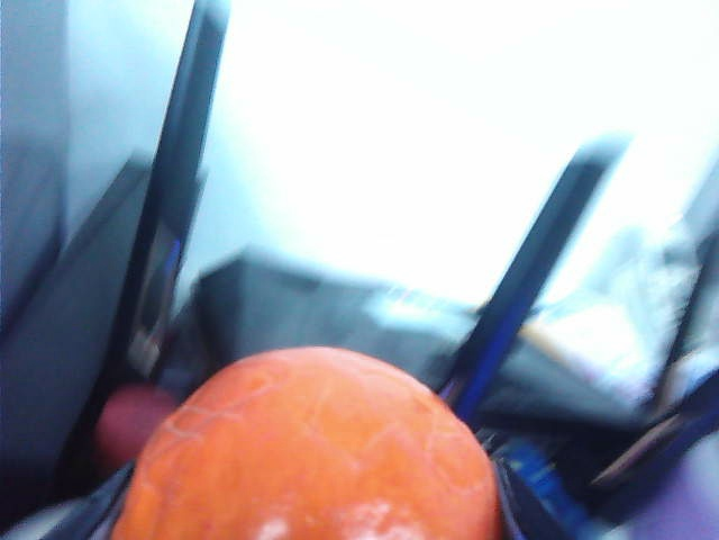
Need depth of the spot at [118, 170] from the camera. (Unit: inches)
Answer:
Close to 16.8 in.
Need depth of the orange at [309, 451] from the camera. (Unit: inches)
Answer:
Close to 3.1 in.
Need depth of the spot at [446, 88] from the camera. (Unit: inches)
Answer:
Close to 17.5 in.
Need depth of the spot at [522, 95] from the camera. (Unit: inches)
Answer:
Close to 18.1 in.
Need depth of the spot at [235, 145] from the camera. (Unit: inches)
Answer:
Close to 17.3 in.
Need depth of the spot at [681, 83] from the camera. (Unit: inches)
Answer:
Close to 18.8 in.
